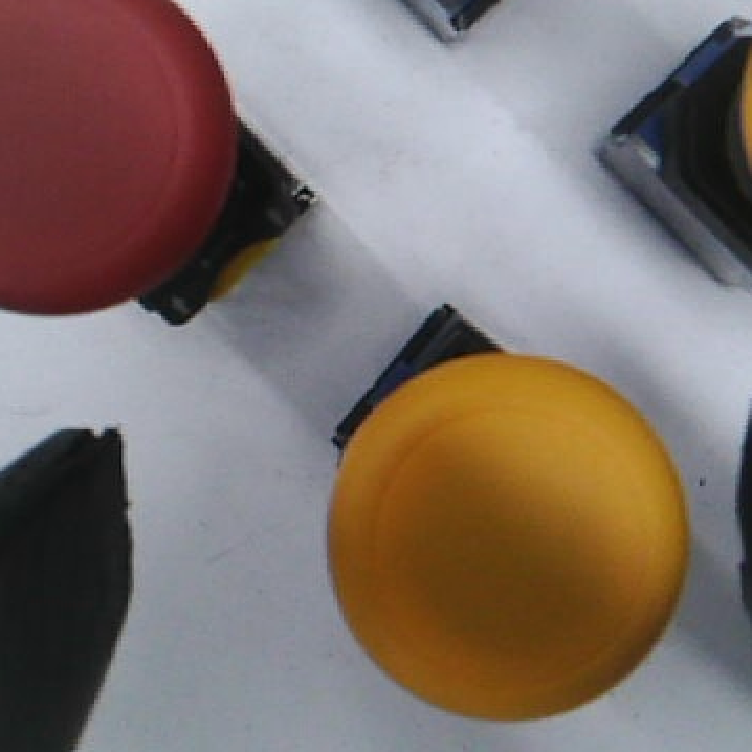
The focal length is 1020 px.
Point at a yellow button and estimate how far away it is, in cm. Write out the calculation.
Pixel: (510, 531)
Edge pixels: (472, 716), (544, 358)
Size in the image = √((544 - 472)² + (716 - 358)²) = 365 px
Real size ≈ 3.8 cm
Depth = focal length · real size / size in the image = 1020 · 3.8 / 365 = 10.6 cm
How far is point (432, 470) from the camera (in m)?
0.11
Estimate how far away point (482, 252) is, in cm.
18.3
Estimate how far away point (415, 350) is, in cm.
17.7
